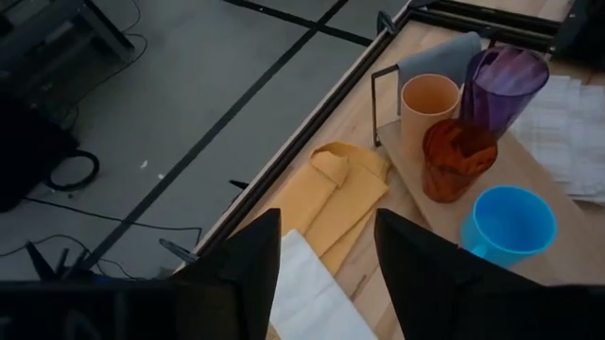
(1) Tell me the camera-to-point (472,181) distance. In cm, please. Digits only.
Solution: 39.8
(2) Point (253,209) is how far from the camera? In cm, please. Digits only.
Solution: 57.9
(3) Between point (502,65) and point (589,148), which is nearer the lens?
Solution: point (502,65)
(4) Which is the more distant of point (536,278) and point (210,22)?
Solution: point (210,22)
